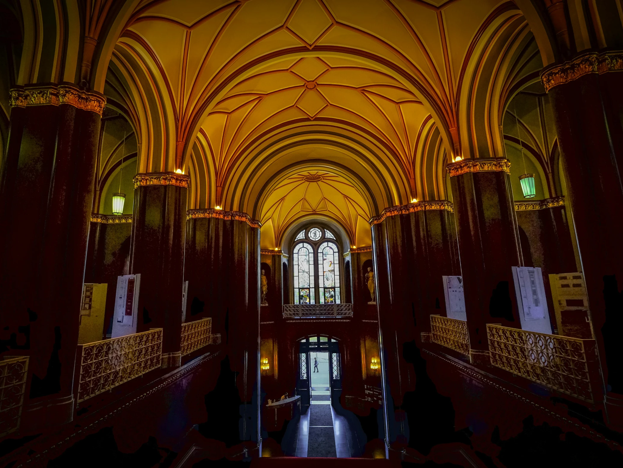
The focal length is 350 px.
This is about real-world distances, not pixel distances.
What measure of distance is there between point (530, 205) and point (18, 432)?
44.0 ft

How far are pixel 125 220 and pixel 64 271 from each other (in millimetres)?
9307

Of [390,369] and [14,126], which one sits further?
[390,369]

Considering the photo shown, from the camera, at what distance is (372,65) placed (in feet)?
28.5

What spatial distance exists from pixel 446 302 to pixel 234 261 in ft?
22.3

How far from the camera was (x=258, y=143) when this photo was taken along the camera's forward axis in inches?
498

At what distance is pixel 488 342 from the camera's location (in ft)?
21.9

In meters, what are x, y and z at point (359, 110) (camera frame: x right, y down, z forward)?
(1.59, -4.12, 11.76)

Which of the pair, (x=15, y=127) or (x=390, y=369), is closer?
(x=15, y=127)

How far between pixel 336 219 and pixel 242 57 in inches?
610

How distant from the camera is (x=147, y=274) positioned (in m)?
7.24

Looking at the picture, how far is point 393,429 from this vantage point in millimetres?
11620

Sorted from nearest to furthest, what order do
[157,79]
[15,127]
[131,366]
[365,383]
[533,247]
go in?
[15,127]
[131,366]
[157,79]
[533,247]
[365,383]

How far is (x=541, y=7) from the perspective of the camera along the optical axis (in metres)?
4.68

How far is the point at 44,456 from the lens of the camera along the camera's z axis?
10.6 ft

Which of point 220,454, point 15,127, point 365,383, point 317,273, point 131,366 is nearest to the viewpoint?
point 15,127

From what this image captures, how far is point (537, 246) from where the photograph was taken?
37.8 ft

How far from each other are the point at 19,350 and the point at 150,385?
210 cm

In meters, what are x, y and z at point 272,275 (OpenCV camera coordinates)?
(-2.41, 2.54, 21.45)

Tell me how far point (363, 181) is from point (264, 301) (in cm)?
933

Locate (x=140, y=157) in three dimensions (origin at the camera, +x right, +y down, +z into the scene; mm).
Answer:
(-3918, -1761, 7846)

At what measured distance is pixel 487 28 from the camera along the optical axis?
702cm

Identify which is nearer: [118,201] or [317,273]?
[118,201]
